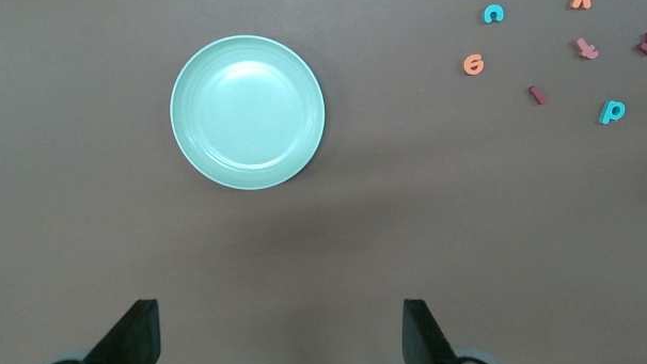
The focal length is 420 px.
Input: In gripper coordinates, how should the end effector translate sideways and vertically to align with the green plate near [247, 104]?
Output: 7.1 centimeters to the left / 9.1 centimeters up.
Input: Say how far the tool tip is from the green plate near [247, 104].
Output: ~40.5 centimeters.
